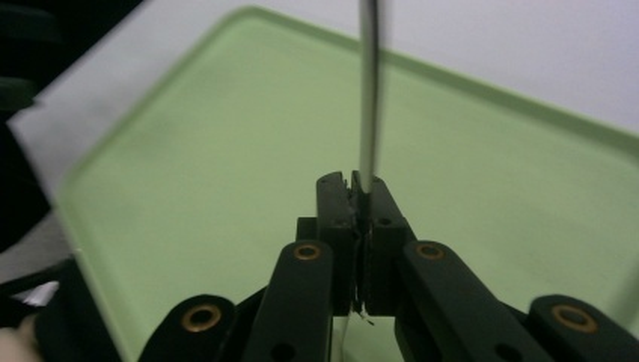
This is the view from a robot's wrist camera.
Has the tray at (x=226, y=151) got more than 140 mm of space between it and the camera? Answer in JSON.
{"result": true}

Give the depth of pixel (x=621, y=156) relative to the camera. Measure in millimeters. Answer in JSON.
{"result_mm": 164}

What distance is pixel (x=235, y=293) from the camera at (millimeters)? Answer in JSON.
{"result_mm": 208}

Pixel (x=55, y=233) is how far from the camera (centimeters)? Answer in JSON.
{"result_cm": 124.8}

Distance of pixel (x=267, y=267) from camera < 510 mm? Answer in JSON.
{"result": true}

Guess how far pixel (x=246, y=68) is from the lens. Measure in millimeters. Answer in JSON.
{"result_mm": 304}

